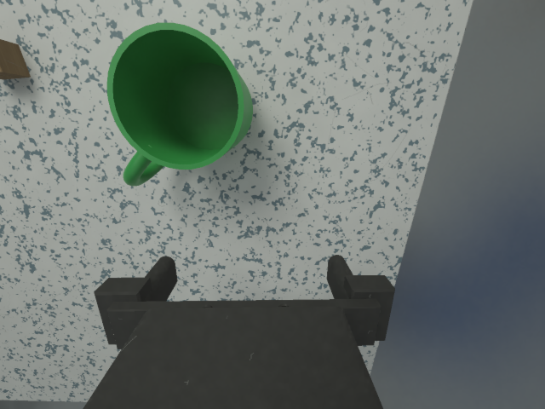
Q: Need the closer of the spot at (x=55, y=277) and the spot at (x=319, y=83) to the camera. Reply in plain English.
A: I'd say the spot at (x=319, y=83).
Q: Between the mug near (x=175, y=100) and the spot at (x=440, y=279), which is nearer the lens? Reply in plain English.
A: The mug near (x=175, y=100) is the nearer one.
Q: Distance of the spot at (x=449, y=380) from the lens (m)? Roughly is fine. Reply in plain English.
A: About 1.26 m.
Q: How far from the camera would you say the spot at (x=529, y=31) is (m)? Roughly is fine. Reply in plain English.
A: Around 0.74 m.
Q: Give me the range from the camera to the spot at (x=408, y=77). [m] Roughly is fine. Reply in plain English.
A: Approximately 0.19 m.
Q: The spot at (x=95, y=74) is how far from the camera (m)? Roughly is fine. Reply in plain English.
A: About 0.19 m from the camera.
